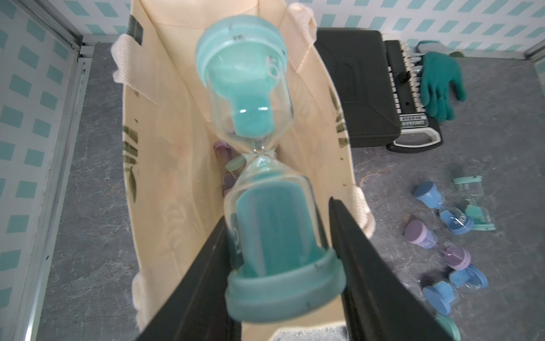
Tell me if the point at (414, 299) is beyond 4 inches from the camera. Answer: No.
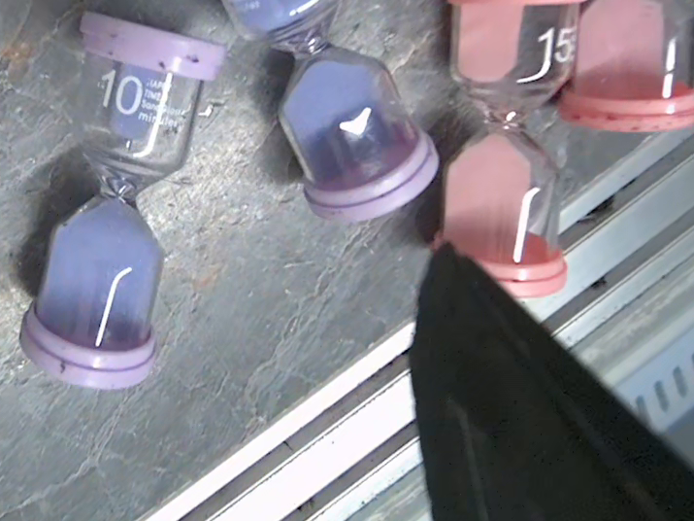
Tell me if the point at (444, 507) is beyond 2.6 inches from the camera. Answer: Yes.
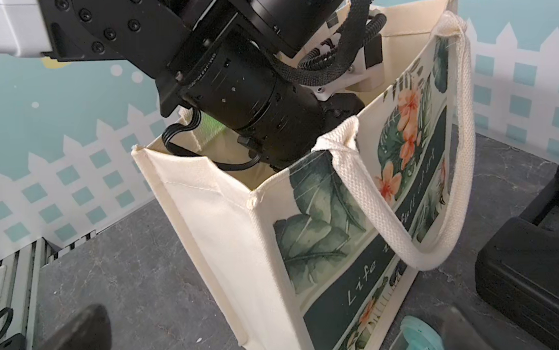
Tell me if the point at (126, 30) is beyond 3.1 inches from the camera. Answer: Yes.
